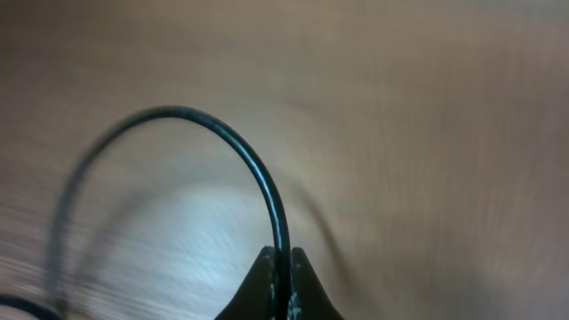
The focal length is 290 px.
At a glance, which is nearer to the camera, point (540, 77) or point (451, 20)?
point (540, 77)

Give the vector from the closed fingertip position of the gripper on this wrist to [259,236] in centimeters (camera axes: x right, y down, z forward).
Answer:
(-1.6, 1.6, 9.5)

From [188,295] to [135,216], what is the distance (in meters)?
0.067

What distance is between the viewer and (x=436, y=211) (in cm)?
18.9

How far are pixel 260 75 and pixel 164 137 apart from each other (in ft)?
0.304

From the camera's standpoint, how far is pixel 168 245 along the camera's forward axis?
0.192m

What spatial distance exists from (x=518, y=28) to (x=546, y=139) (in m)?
0.105

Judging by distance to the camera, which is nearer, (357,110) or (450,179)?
(450,179)

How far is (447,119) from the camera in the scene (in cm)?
21.5

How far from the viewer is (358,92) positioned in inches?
9.05

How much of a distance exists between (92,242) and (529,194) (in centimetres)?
29.8

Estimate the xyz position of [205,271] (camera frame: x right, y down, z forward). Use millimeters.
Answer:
(-51, 71, 184)

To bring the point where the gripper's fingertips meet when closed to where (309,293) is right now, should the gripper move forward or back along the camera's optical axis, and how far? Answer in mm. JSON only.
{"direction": "back", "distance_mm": 32}

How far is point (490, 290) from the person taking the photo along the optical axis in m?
0.169

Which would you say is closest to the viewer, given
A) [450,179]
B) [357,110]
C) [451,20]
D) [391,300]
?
[391,300]

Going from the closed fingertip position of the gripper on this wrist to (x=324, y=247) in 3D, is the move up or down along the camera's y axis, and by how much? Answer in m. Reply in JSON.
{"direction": "down", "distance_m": 0.022}

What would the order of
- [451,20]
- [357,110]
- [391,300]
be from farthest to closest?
[451,20]
[357,110]
[391,300]

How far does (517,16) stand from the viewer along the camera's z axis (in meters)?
0.248

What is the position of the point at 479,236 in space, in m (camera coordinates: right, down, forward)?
(0.124, 0.048, 0.181)

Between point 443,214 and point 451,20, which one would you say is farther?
point 451,20

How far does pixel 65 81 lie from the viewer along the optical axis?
25.6 centimetres

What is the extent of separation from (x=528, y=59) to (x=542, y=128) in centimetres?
6.5

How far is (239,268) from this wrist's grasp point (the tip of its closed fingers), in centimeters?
9.9

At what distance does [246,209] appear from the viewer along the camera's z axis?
0.652 feet

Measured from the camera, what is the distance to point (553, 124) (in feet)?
0.681

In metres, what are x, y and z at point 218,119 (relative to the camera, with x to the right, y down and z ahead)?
(-0.053, -0.033, 0.229)

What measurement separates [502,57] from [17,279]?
0.395 meters
